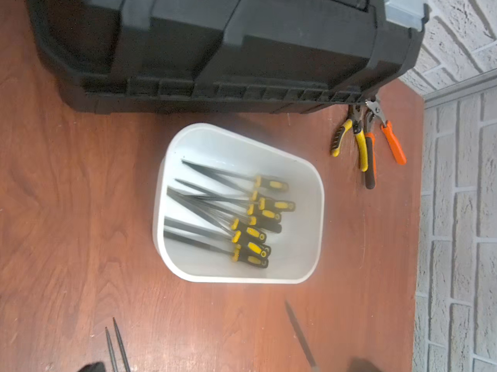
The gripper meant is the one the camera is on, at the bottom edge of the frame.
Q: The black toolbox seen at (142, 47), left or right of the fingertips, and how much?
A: Left by 5.7 cm.
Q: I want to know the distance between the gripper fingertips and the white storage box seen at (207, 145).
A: 28.3 cm.
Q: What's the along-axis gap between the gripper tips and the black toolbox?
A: 14.2 cm.
